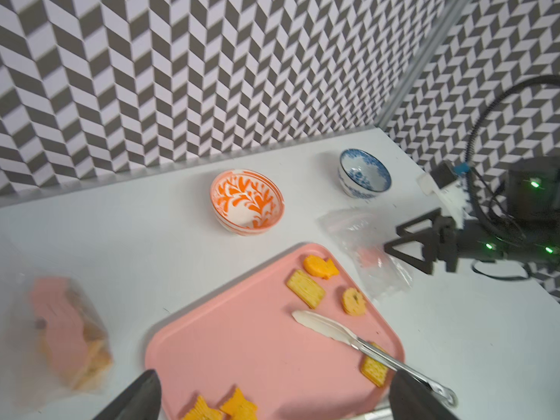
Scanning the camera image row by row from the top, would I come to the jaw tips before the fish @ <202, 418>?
Yes.
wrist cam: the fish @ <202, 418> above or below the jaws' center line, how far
That's 0.195m down, gripper frame.
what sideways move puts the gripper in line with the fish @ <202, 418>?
Around 0.065m to the left.
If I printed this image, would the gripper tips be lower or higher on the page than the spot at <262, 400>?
In the image, the gripper tips appear higher than the spot at <262, 400>.
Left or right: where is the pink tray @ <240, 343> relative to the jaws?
Looks like left.
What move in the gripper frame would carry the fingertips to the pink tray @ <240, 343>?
Move the gripper 0.030m to the left, 0.183m down and 0.174m forward.
